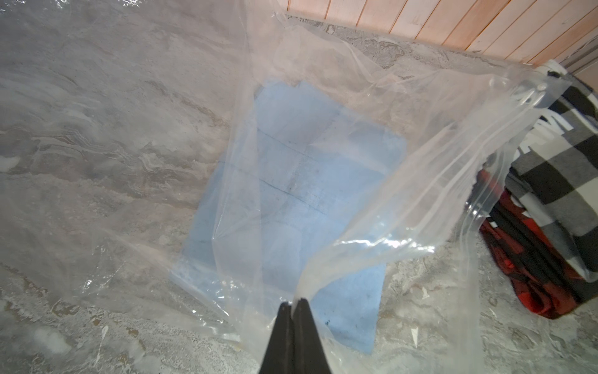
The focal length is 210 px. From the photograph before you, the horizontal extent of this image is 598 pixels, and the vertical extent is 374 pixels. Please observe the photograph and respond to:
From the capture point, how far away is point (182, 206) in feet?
0.784

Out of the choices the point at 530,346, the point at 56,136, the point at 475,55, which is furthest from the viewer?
the point at 475,55

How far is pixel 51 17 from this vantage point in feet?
0.929

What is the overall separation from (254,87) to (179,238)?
22.1 centimetres

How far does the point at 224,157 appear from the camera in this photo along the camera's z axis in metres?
0.268

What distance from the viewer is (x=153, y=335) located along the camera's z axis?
0.649ft

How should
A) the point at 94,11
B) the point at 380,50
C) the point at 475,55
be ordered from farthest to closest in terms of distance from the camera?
the point at 475,55, the point at 380,50, the point at 94,11

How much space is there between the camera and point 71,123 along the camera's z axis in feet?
0.803

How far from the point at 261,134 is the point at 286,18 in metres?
0.231

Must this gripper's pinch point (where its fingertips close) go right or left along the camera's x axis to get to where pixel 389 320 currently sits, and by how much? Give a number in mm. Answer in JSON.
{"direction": "right", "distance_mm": 112}

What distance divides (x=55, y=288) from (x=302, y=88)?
36.0 cm

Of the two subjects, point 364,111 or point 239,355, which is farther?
point 364,111

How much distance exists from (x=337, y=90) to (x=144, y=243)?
331 millimetres

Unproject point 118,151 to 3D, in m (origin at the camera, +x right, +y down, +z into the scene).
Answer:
(-0.206, -0.043, 0.245)

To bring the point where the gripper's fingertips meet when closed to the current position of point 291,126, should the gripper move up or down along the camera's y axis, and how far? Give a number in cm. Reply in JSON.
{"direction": "up", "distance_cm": 13.8}

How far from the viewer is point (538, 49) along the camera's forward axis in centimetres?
48.9

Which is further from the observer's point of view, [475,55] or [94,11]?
[475,55]

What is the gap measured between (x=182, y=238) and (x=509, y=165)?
1.283 feet

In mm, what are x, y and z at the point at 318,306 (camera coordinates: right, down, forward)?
(26, 118, 228)

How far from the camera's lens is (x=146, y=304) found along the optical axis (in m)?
0.204

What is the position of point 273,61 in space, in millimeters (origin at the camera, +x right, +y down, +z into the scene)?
(-33, -194, 335)

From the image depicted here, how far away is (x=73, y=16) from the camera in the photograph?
291mm

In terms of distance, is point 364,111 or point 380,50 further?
point 380,50

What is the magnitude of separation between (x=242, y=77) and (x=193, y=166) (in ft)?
0.490

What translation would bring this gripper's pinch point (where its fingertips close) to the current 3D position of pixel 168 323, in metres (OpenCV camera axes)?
(-0.121, 0.070, 0.108)

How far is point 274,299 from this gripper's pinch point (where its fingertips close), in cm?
14.2

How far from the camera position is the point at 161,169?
0.248 metres
